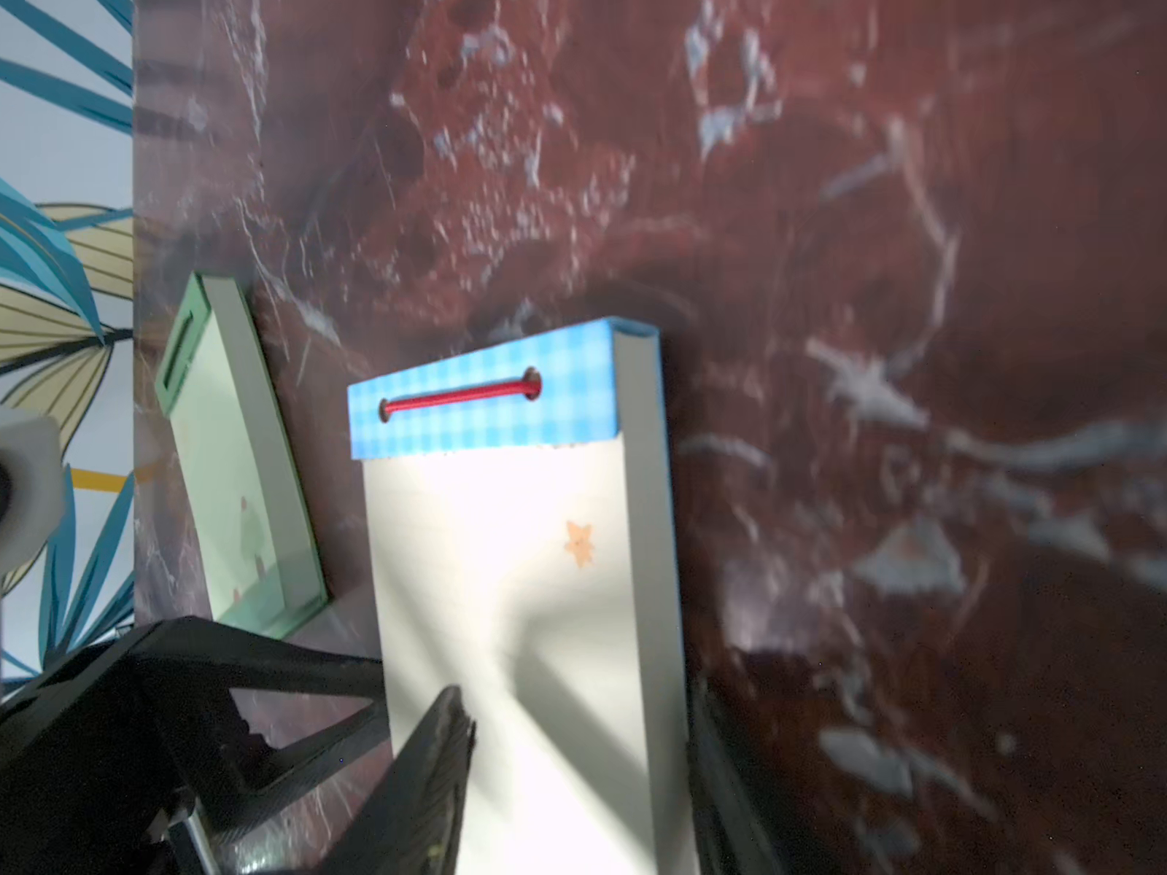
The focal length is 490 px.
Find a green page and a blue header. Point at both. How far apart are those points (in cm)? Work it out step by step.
Green page: pixel (217, 402), depth ≈ 21.8 cm
Blue header: pixel (572, 414), depth ≈ 8.8 cm
Gap in the image plane ≈ 15.8 cm
Depth gap = 21.8 − 8.8 = 13.0 cm
Distance = √(gap in the image plane² + depth gap²) = √(15.8² + 13.0²) = 20.5 cm
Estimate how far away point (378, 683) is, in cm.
14.7
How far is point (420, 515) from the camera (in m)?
0.125
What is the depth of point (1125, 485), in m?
0.060
